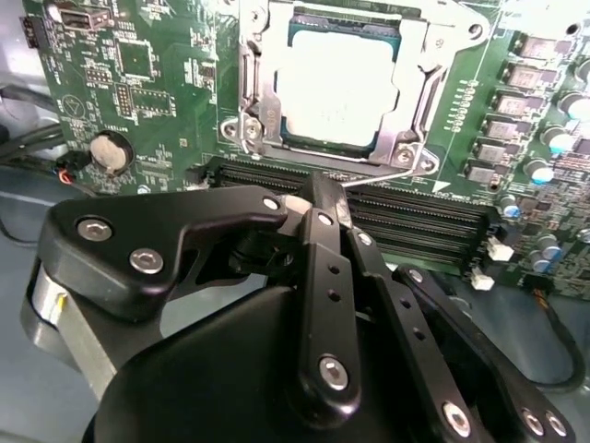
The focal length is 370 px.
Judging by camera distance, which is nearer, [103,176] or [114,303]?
[114,303]

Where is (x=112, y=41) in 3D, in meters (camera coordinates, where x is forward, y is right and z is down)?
(0.164, -0.082, -0.080)

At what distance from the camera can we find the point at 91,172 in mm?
211

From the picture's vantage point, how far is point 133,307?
7.1 cm

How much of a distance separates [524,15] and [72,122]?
212 millimetres

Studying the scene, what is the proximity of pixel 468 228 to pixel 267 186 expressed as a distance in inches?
4.05

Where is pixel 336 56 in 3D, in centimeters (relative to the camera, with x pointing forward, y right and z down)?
(14.2, 1.7, -6.3)

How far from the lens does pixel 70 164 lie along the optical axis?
0.194 metres

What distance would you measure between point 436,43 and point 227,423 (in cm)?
14.1

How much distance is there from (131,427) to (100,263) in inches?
1.23

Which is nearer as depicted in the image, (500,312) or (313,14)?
(313,14)

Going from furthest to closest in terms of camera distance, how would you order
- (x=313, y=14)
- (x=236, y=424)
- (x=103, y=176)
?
(x=103, y=176) → (x=313, y=14) → (x=236, y=424)

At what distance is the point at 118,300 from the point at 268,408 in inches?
1.37

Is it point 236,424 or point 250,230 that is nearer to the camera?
point 236,424

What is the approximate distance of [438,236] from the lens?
0.188 meters

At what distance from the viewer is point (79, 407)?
134 millimetres

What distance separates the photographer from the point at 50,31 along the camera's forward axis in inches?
6.56

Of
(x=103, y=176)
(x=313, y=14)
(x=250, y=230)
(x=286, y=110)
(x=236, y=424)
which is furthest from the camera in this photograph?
(x=103, y=176)

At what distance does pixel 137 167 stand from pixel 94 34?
0.222 ft

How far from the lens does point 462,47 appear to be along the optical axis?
137 millimetres

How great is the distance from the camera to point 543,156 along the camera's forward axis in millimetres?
156

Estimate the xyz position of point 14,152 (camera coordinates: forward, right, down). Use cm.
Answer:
(22.1, -17.1, -4.0)

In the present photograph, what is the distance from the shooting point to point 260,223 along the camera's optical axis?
0.108m
